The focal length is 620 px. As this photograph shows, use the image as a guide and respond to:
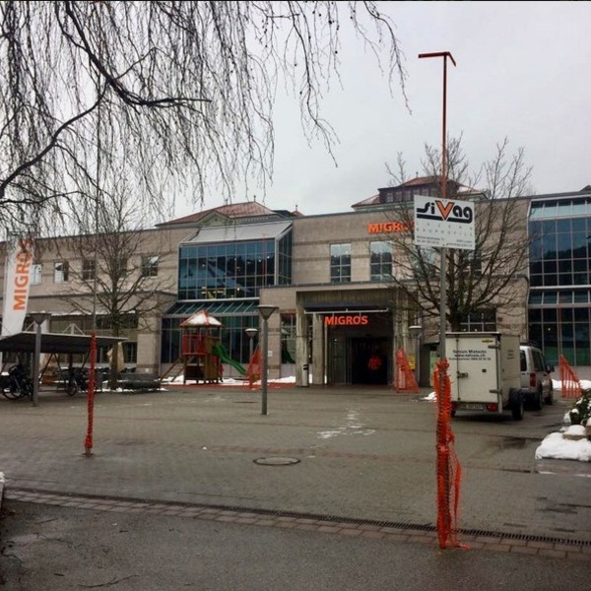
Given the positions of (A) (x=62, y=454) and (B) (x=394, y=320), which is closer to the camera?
(A) (x=62, y=454)

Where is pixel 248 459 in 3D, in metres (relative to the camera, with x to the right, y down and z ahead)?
(-0.77, 2.69, 10.21)

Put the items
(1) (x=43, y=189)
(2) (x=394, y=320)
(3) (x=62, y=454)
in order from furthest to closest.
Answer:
(2) (x=394, y=320)
(3) (x=62, y=454)
(1) (x=43, y=189)

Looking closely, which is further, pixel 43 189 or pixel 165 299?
pixel 165 299

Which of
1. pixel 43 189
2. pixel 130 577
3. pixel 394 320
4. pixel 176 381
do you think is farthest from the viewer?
pixel 176 381

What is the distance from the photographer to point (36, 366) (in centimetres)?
2147

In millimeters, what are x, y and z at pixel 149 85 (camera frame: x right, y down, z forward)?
(-1373, -1974, 5840)

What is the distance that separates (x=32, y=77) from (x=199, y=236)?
4448 cm

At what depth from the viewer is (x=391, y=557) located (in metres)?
5.34

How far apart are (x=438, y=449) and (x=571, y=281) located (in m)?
38.2

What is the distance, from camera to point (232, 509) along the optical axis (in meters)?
7.02

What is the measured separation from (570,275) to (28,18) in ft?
132

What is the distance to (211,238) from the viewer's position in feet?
160

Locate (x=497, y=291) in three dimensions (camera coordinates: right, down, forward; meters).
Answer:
(8.06, -0.18, 24.78)

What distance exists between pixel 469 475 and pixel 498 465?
108 centimetres

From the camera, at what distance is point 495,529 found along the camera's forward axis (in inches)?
242

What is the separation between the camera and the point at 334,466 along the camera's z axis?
9.60 m

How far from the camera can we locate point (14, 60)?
5.40 metres

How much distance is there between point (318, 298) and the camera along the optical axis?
35.8 m

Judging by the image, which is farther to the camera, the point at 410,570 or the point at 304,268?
the point at 304,268

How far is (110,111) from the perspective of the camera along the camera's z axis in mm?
6391

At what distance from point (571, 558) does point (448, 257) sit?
20.0 meters

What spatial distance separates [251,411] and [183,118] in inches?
558
